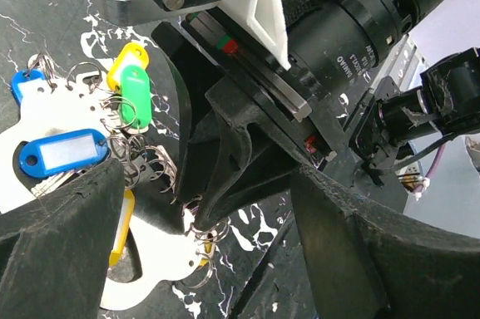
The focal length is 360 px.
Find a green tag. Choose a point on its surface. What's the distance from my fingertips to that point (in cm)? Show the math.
Where the fingertips would meet: pixel (205, 166), depth ≈ 14.9 cm
Green tag: pixel (136, 90), depth ≈ 25.4 cm
Ahead = object depth - fingertip depth = 25.4 - 14.9 = 10.5 cm
Right of the fingertips ≈ -5.1 cm
Down from the fingertips ≈ -4.0 cm
Straight-line distance = √(ahead² + right² + down²) = √(10.5² + (-5.1)² + (-4.0)²) = 12.3 cm
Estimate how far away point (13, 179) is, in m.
0.19
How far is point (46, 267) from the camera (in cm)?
7.9
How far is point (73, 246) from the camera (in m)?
0.10
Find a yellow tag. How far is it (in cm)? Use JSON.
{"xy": [133, 56], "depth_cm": 26.8}
